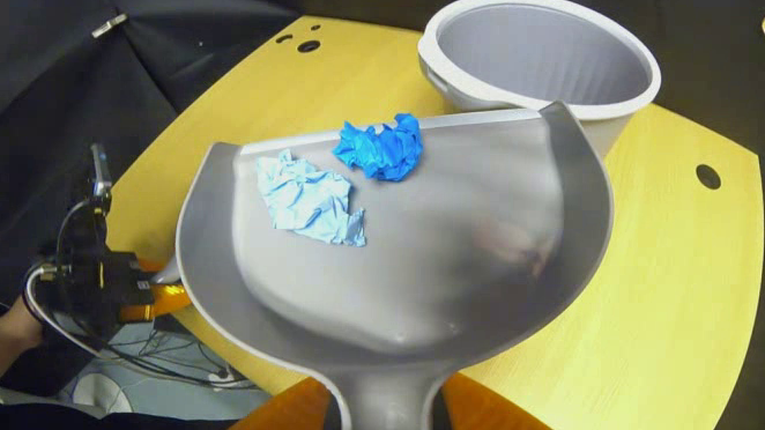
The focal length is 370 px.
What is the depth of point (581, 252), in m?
0.141
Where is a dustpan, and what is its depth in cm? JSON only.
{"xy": [402, 271], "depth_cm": 17.4}
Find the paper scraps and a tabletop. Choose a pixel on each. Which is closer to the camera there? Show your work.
Paper scraps: pixel (379, 146), depth ≈ 19.0 cm
Tabletop: pixel (681, 271), depth ≈ 33.8 cm
Compare the depths: 19.0 < 33.8
Closer: paper scraps
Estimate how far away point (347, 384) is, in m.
0.109
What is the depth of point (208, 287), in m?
0.150
